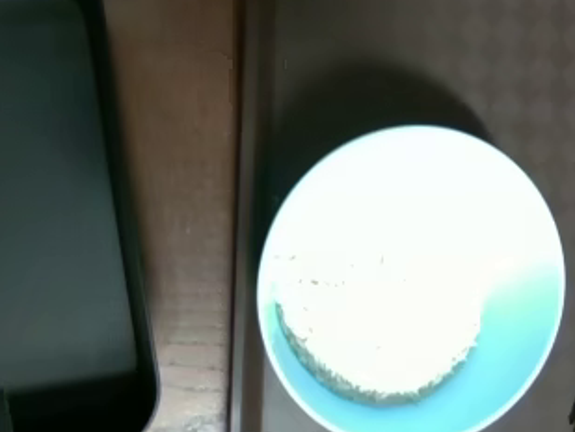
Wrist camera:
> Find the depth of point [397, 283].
~259mm
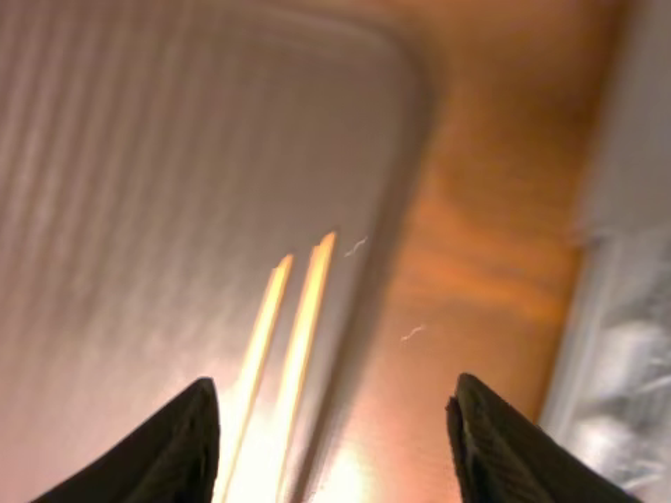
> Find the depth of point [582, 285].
~238mm
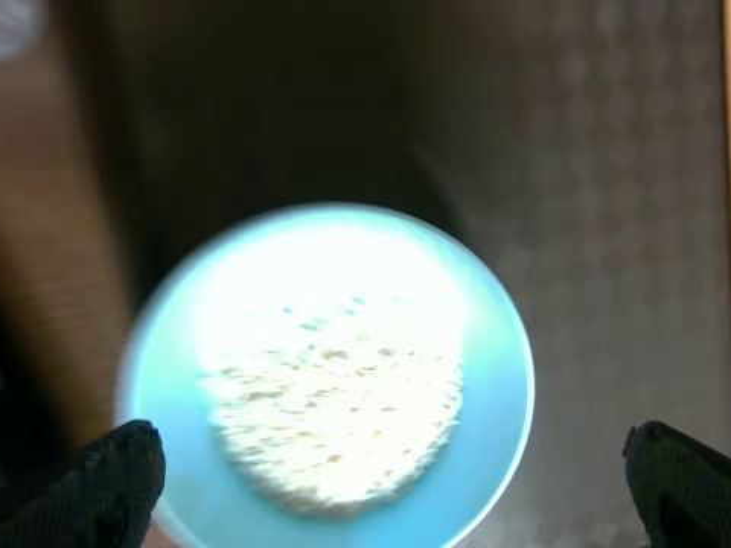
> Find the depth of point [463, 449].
~178mm
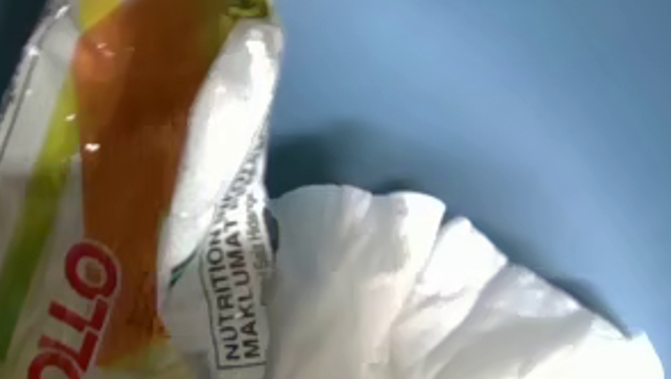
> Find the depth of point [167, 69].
~86mm
